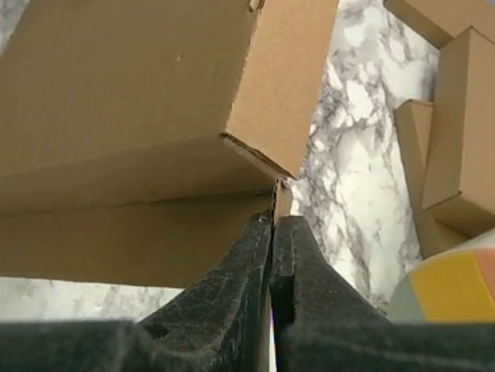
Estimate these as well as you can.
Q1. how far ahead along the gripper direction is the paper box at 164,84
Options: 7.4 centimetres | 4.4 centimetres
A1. 4.4 centimetres

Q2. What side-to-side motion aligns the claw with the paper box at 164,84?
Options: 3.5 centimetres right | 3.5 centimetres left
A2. 3.5 centimetres left

